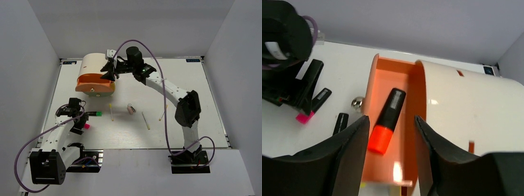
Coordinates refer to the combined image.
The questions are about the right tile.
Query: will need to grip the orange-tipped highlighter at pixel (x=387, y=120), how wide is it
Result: 2.7 cm
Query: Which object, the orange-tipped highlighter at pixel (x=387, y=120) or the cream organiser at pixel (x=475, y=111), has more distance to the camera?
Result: the orange-tipped highlighter
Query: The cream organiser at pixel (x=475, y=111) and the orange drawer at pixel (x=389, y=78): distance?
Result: 15.1 cm
